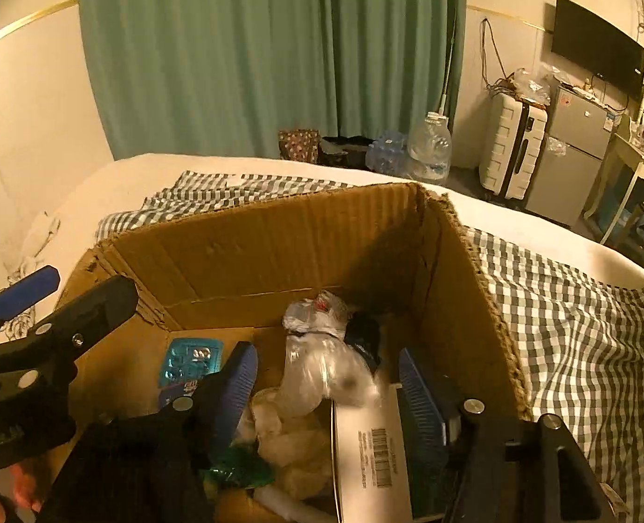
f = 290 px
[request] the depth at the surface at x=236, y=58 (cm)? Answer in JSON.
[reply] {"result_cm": 96.7}
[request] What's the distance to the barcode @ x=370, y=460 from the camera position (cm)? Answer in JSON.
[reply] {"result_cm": 13.0}
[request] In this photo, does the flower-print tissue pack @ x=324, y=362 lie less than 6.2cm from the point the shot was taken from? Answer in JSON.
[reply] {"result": false}
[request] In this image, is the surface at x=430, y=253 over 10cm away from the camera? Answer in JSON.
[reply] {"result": true}
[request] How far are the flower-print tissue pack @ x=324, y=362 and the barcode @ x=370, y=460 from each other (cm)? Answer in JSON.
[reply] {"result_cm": 6.4}
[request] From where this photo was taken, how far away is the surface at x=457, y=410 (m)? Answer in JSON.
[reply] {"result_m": 0.071}
